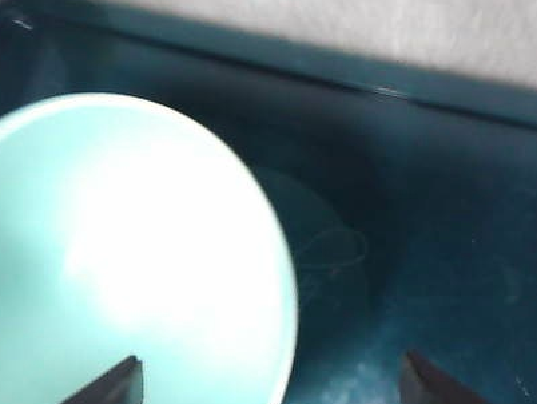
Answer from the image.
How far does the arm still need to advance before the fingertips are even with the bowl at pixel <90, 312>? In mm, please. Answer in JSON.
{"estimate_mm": 88}
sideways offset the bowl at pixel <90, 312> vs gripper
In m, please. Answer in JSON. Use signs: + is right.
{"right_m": -0.065}
